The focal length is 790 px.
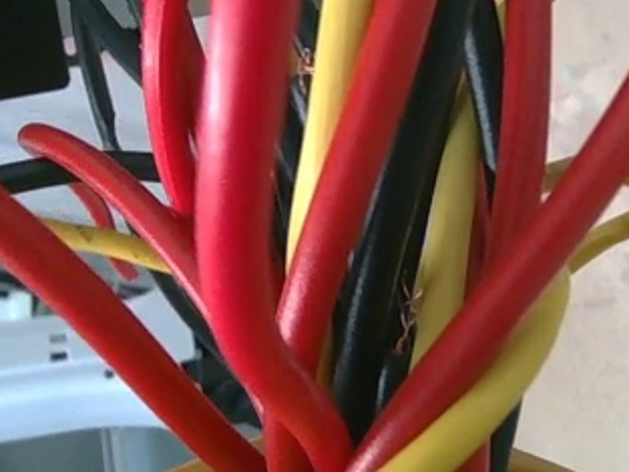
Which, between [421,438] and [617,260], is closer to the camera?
[421,438]

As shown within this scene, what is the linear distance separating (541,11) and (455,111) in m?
0.011

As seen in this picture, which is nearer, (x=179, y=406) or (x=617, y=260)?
(x=179, y=406)

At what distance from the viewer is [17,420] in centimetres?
40.9

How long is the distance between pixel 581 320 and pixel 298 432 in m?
0.364

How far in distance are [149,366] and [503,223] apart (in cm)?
3.1

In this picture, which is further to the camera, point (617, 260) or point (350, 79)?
point (617, 260)

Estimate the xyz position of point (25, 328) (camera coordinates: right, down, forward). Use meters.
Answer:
(-0.148, 0.047, 0.422)

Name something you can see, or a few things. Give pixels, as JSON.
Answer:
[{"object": "cables", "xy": [362, 217]}]

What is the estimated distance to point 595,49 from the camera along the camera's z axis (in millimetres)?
411

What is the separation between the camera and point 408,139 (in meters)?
0.061

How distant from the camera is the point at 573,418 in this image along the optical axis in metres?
0.392

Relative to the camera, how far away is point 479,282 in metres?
0.060

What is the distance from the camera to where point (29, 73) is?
0.475 ft

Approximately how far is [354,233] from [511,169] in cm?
1.4

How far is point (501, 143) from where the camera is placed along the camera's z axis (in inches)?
2.45

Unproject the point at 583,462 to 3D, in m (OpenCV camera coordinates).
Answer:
(0.132, 0.111, 0.384)

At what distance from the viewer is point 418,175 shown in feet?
0.202
